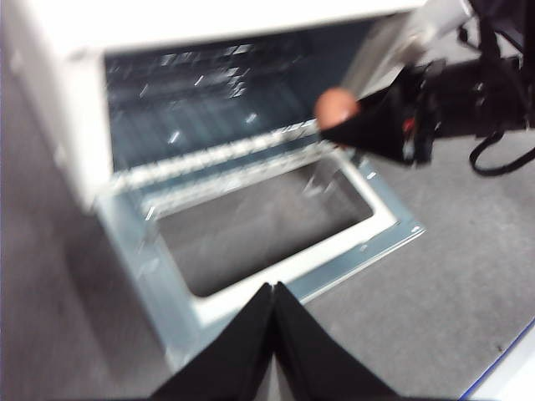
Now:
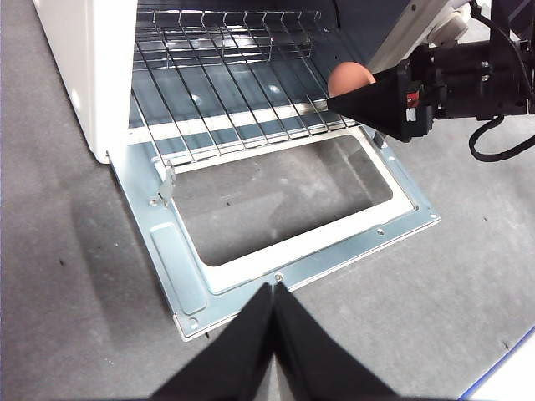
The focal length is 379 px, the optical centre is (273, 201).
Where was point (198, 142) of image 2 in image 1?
[180, 178]
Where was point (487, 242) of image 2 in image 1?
[475, 246]
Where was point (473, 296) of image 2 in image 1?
[464, 302]
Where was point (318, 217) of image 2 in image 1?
[304, 239]
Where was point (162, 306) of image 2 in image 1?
[155, 341]
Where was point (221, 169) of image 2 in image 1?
[204, 202]
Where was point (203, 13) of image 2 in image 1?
[177, 56]
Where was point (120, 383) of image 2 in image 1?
out of view
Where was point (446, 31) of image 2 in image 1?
[407, 52]
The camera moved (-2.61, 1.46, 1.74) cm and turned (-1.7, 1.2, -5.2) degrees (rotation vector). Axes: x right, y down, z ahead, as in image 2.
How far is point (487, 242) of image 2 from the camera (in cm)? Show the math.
Same point in image 1: (475, 246)
Lens distortion: small
With the camera's turn undone = (475, 246) rotated by (1.7, -1.2, 5.2) degrees = (460, 252)
Parallax in x = 460 - 487 = -27 px
Pixels from centre = 460 - 273 = 187 px
Depth = (focal length * move right - pixels from centre * move ahead) / parallax = (379 * (-2.61) - 187 * 1.74) / (-27) = (-989.19 - 325.38) / (-27) = -1314.57 / (-27) = 48.7 cm
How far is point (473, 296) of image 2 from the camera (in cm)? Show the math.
Same point in image 1: (464, 302)
Lens distortion: small
With the camera's turn undone = (464, 302) rotated by (1.7, -1.2, 5.2) degrees = (443, 305)
Parallax in x = 443 - 473 = -30 px
Pixels from centre = 443 - 273 = 170 px
Depth = (focal length * move right - pixels from centre * move ahead) / parallax = (379 * (-2.61) - 170 * 1.74) / (-30) = (-989.19 - 295.8) / (-30) = -1284.99 / (-30) = 42.8 cm
